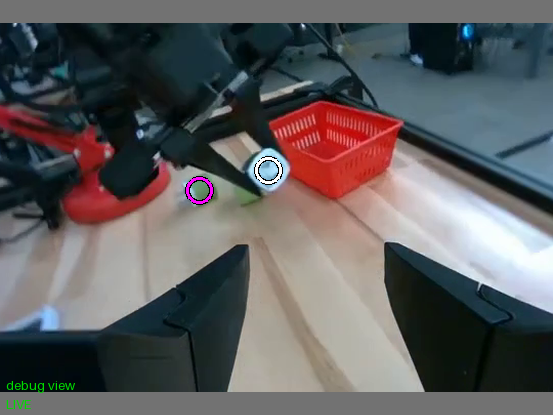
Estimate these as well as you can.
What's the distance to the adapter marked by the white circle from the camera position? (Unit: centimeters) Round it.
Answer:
Roughly 27 cm
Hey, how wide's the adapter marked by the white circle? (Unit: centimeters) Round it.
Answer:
Roughly 3 cm
